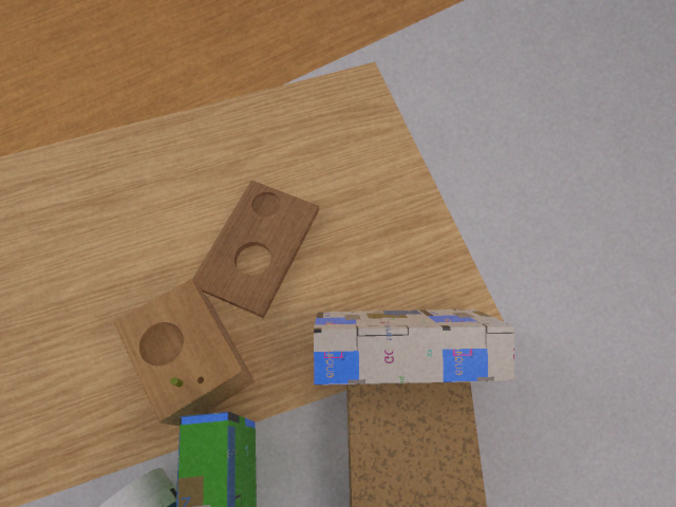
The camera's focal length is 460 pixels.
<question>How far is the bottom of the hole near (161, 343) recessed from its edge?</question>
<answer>10 mm</answer>
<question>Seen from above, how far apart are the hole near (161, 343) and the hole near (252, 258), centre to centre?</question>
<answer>100 mm</answer>
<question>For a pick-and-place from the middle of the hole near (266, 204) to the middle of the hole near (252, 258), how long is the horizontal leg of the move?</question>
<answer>55 mm</answer>
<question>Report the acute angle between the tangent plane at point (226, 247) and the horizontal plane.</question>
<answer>0 deg</answer>
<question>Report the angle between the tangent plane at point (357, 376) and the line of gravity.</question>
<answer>66 deg</answer>
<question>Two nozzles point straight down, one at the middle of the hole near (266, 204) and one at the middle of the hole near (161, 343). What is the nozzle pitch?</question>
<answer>153 mm</answer>
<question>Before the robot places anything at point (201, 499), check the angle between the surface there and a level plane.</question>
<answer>0 deg</answer>
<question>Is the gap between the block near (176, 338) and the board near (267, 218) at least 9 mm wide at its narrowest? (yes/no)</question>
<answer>no</answer>
